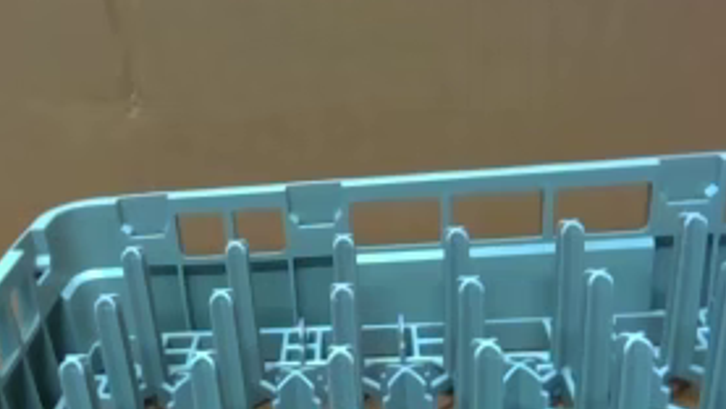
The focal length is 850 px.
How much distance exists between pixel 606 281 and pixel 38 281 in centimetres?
27.4

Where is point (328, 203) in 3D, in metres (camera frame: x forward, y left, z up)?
(0.454, 0.019, 0.000)

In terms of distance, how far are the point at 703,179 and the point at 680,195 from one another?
0.012 m

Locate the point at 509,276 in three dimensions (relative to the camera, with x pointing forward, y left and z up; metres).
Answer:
(0.458, -0.074, -0.038)

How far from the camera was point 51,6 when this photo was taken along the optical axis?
21.66 inches

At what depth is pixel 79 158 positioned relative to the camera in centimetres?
58.7

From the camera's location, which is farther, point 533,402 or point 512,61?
point 512,61

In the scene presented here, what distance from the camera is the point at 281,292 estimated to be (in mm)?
465

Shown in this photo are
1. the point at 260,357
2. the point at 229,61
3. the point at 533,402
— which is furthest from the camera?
the point at 229,61

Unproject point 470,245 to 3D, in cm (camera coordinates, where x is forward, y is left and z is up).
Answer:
(46.1, -5.4, -2.2)

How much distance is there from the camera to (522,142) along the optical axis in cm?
58.6

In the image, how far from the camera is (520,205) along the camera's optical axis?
1.779ft

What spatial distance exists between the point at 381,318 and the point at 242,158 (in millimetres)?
180

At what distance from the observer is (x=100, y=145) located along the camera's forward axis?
23.00 inches

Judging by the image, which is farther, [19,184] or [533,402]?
[19,184]

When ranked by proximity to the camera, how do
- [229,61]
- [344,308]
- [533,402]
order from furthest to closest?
[229,61] > [533,402] > [344,308]

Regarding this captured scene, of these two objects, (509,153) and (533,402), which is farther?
(509,153)

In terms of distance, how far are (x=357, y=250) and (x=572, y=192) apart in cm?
13.7

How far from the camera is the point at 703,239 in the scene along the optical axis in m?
0.422

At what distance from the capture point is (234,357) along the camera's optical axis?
0.397 meters

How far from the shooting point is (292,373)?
16.33 inches

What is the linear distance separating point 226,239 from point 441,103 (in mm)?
191

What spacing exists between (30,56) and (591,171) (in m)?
0.367
